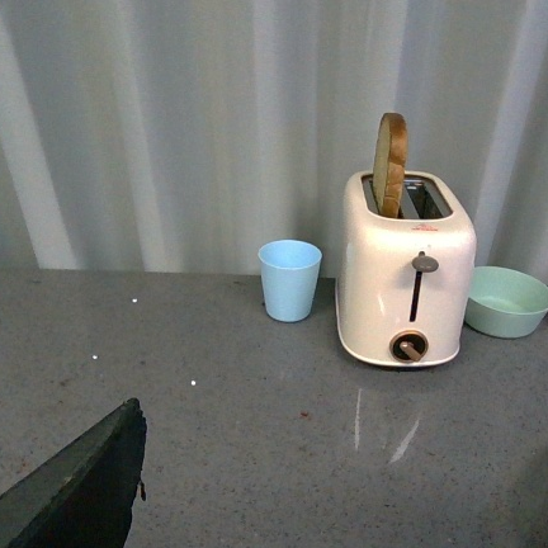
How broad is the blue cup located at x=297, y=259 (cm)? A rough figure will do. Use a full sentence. Edge to edge, the blue cup located at x=297, y=259 spans 7 cm.
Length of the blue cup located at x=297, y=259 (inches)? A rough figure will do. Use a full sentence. The object referred to as the blue cup located at x=297, y=259 is roughly 4 in long.
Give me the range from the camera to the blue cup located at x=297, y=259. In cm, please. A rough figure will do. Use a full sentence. Seen from the camera, the blue cup located at x=297, y=259 lies at a depth of 65 cm.
